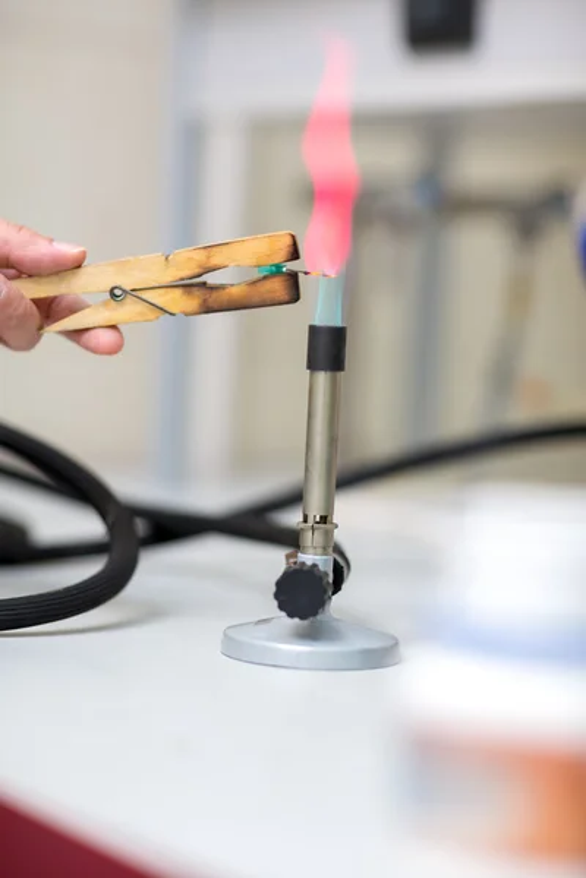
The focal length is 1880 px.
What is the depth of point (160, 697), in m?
0.69
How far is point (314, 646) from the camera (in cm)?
72.4
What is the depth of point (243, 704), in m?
0.68
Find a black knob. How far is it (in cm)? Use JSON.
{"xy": [302, 590], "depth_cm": 69.0}
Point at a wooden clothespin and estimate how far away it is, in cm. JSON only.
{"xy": [173, 284], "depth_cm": 72.3}
